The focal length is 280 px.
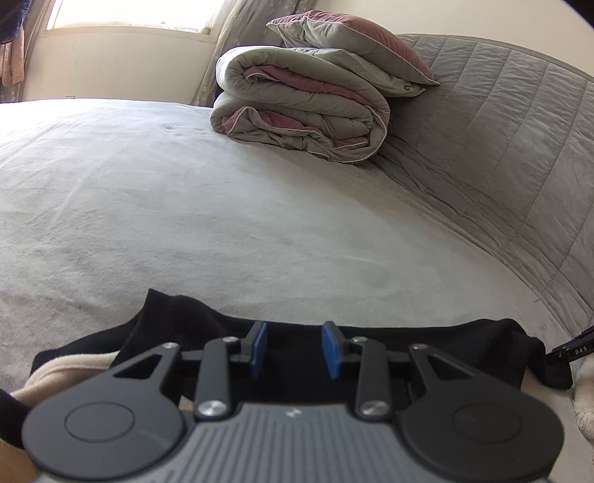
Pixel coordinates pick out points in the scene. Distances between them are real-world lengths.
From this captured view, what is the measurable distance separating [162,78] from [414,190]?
1.879m

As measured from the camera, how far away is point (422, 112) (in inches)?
28.48

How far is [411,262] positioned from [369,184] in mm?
321

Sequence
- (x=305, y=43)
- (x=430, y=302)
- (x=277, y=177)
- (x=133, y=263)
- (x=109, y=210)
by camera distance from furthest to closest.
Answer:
(x=305, y=43) > (x=277, y=177) > (x=430, y=302) > (x=109, y=210) > (x=133, y=263)

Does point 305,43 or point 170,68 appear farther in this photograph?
point 170,68

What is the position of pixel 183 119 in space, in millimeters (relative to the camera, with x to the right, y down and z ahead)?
(-313, -404, 672)

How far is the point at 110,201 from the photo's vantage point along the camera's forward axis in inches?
9.57

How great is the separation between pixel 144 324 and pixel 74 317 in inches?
2.22

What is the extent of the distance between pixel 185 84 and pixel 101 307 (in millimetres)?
2072

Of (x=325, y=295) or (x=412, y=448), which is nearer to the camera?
(x=412, y=448)

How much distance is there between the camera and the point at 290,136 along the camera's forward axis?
26.18 inches

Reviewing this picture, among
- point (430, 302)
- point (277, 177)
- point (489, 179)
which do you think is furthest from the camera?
point (489, 179)

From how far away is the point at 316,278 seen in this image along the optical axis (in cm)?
25.2

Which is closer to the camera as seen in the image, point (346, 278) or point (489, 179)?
point (346, 278)

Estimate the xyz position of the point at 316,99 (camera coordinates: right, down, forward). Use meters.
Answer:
(0.061, -0.422, 0.636)

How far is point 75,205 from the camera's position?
21.7 centimetres

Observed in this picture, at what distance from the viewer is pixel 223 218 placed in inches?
11.23

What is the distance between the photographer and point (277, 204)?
1.181 ft

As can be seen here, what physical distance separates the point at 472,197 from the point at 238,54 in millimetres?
673

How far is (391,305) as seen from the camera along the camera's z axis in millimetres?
254

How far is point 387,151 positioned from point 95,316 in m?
0.885

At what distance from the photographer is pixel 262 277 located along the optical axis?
0.745ft

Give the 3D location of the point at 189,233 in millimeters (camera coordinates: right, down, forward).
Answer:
(-95, -26, 243)
